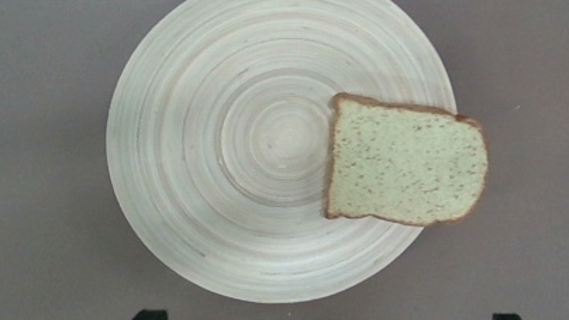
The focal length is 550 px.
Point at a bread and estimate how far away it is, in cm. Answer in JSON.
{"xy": [407, 161], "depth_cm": 48.7}
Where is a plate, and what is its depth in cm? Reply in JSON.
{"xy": [228, 140], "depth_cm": 48.3}
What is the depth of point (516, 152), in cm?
56.9
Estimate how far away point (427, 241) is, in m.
0.570
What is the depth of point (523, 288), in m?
0.615
